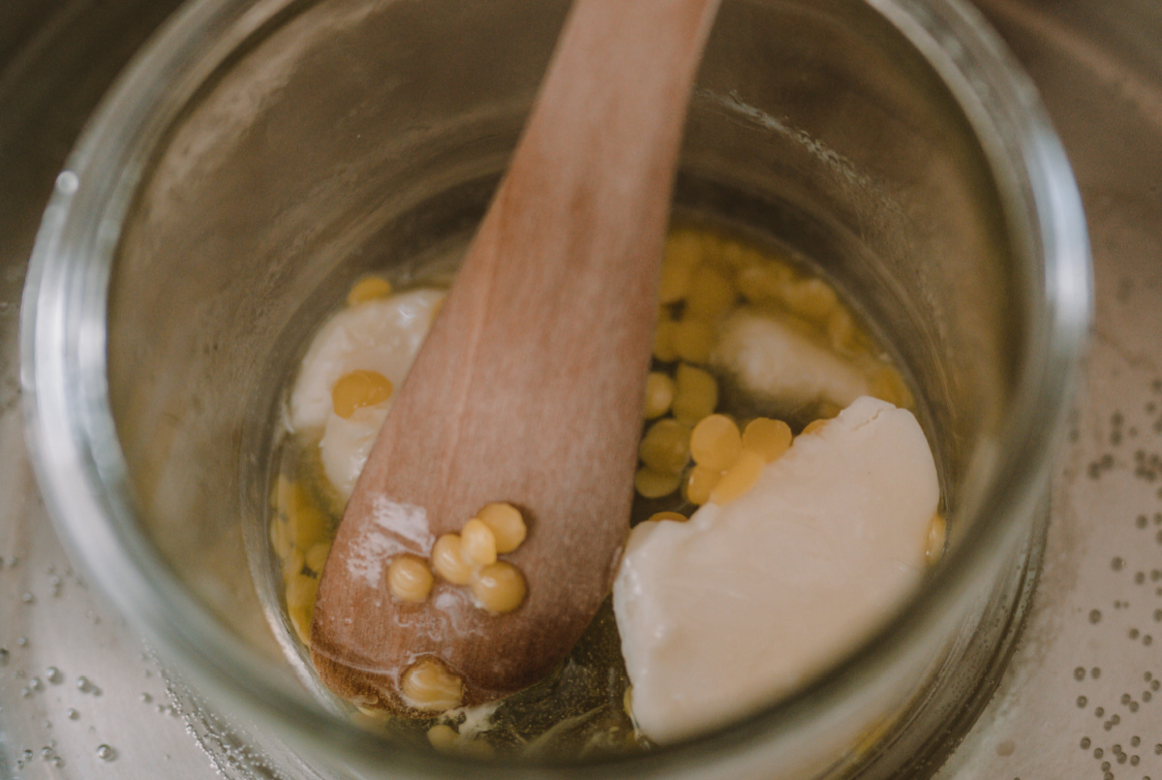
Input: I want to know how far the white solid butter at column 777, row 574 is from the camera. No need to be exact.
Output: About 122 millimetres from the camera.
